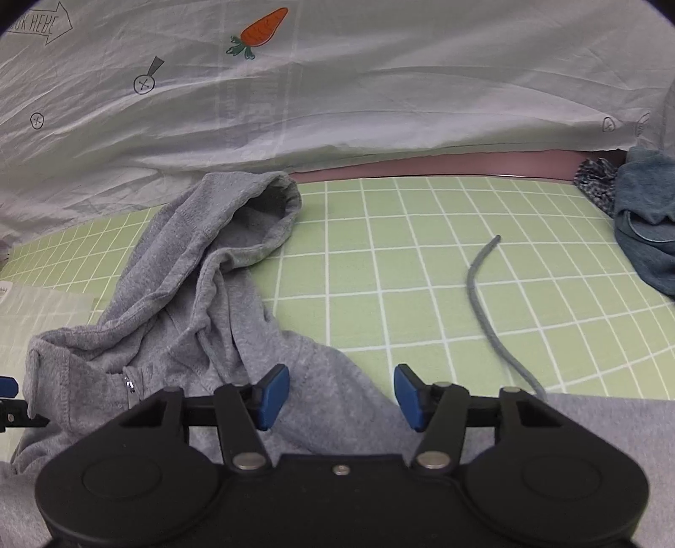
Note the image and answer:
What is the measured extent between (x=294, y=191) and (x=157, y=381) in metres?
0.201

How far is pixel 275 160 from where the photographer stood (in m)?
0.319

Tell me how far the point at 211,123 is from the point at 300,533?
368mm

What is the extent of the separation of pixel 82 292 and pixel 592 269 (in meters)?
0.519

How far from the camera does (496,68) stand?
26.1cm

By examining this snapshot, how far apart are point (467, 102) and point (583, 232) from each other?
0.197 meters

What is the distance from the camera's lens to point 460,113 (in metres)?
0.301

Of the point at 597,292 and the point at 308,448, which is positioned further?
the point at 597,292

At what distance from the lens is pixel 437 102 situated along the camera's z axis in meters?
0.297

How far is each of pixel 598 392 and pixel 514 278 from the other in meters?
0.116

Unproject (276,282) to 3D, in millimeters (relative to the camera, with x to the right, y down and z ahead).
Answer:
(-53, -8, 241)

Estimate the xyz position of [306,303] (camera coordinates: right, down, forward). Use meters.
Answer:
(-0.028, 0.009, 0.225)

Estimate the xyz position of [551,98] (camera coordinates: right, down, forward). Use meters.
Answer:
(0.258, -0.241, 0.272)

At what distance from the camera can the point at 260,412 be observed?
89 mm

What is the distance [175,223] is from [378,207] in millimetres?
194

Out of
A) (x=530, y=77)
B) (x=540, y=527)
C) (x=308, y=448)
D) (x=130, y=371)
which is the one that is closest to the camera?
(x=540, y=527)

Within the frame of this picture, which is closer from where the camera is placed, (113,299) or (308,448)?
(308,448)

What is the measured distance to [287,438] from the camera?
147 millimetres

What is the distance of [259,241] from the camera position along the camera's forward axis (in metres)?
0.260

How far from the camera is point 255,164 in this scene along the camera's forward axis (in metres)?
0.320

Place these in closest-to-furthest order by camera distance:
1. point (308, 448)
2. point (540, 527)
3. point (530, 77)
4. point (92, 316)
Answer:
point (540, 527) → point (308, 448) → point (92, 316) → point (530, 77)

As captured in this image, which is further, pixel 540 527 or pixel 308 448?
pixel 308 448

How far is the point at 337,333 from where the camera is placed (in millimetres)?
206
